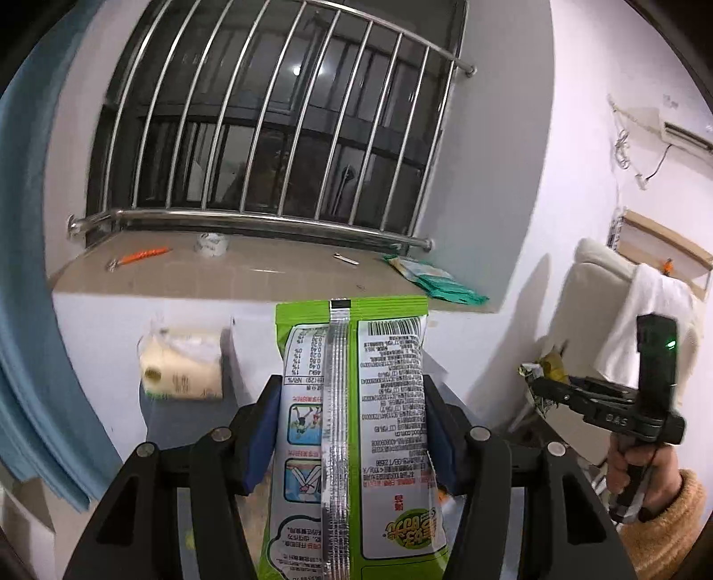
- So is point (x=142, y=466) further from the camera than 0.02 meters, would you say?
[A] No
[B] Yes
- B
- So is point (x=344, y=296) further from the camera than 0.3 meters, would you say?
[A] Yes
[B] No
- A
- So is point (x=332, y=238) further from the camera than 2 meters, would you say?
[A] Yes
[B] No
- B
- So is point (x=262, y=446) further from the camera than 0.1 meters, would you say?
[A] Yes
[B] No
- B
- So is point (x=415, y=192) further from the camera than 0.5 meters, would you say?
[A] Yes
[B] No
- A
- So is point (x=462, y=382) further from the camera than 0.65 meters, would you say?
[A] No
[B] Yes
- B
